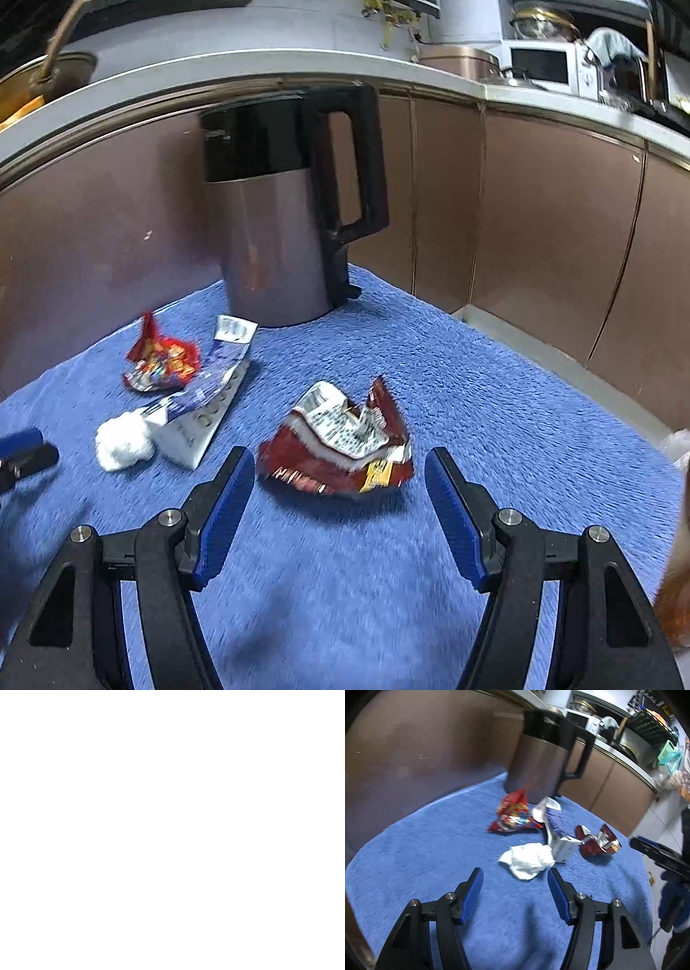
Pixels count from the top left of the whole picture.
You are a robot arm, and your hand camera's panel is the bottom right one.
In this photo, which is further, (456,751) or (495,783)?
(495,783)

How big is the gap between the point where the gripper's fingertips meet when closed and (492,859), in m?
0.065

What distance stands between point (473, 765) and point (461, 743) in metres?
0.077

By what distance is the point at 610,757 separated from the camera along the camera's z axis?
648mm

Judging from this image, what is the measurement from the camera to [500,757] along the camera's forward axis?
37.3 cm

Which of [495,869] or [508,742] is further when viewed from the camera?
[508,742]

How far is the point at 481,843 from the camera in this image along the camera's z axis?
0.663ft

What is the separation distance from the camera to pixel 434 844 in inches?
6.88

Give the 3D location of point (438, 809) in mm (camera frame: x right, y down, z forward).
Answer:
(-155, -50, 230)

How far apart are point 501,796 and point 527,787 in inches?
2.70

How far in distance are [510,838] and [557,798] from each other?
25.8 cm

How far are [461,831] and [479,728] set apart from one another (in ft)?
0.808

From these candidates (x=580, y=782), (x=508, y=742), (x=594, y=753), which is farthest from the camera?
(x=580, y=782)

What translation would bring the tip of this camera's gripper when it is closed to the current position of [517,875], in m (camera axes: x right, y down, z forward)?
(0.003, 0.018, 0.039)

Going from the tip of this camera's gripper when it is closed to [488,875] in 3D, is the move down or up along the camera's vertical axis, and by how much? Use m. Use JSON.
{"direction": "down", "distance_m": 0.019}

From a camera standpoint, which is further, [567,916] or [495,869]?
[495,869]

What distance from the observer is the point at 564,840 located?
17.8 cm

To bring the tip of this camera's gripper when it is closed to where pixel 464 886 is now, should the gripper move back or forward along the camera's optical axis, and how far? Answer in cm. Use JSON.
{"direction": "back", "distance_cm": 4.3}

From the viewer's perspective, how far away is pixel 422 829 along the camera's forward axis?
187 millimetres

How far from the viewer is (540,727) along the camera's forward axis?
214 millimetres

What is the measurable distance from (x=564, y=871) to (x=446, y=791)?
30.0cm

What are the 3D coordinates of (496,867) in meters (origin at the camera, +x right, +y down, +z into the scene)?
(-0.026, 0.045, 0.179)

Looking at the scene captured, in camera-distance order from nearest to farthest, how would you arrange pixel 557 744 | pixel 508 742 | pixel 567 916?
pixel 567 916, pixel 557 744, pixel 508 742

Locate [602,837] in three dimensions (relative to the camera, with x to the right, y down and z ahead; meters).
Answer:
(0.203, 0.005, 0.264)

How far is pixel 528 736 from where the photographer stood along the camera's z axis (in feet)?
0.779

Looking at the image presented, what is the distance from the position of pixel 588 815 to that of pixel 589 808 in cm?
69.3

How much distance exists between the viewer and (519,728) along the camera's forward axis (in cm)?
35.3
